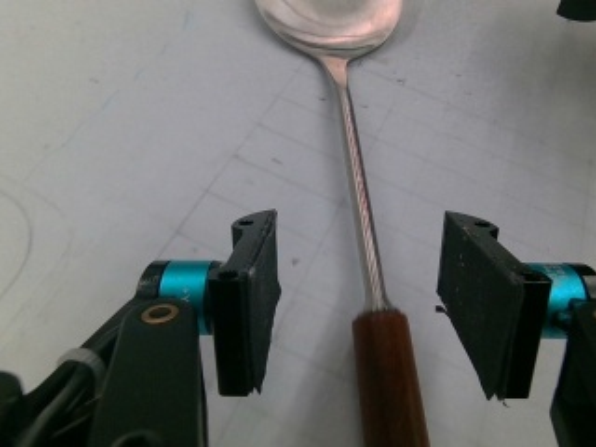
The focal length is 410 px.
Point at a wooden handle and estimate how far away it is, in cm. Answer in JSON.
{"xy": [390, 395], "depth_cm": 11.4}
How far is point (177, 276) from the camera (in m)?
0.071
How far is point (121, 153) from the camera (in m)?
0.157
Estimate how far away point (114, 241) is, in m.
0.140
